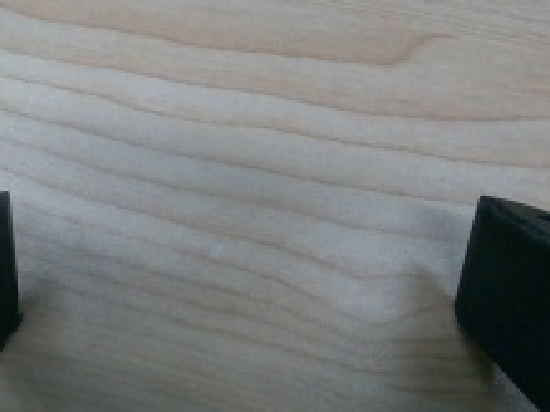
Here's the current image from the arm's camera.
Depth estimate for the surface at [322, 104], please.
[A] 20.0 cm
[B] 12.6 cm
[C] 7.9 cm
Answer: [B] 12.6 cm
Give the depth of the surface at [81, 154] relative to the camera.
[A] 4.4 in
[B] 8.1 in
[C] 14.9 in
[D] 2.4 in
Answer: [A] 4.4 in
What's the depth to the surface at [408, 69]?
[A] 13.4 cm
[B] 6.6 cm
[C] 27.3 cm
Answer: [A] 13.4 cm
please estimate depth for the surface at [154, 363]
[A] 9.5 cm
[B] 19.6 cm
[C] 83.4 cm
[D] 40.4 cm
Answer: [A] 9.5 cm
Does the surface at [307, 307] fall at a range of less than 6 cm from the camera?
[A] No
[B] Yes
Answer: [A] No
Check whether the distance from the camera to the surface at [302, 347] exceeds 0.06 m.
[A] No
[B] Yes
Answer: [B] Yes
